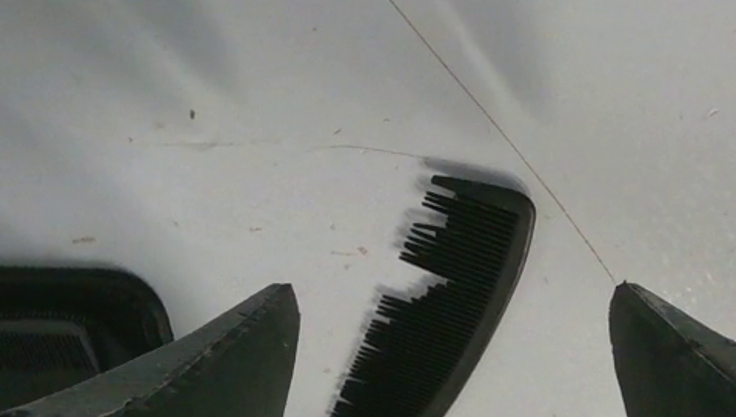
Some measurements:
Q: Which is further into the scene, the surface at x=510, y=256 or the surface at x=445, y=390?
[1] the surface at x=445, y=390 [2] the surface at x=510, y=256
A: [1] the surface at x=445, y=390
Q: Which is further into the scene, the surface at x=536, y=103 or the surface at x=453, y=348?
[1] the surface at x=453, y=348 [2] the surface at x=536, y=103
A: [1] the surface at x=453, y=348
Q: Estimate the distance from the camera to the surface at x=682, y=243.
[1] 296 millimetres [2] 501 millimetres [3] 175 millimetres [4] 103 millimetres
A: [3] 175 millimetres
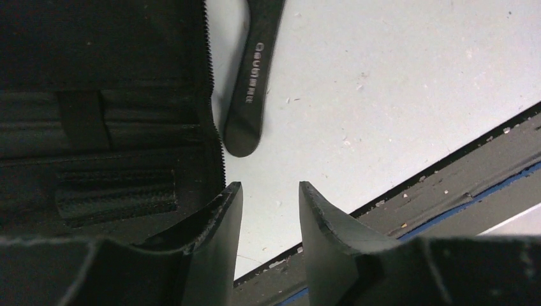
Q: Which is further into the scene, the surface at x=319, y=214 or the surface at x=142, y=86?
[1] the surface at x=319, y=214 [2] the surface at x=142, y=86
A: [2] the surface at x=142, y=86
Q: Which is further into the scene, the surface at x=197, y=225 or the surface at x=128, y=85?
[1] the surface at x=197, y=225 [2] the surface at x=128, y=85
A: [2] the surface at x=128, y=85
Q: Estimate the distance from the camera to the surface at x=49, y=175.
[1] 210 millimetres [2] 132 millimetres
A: [2] 132 millimetres
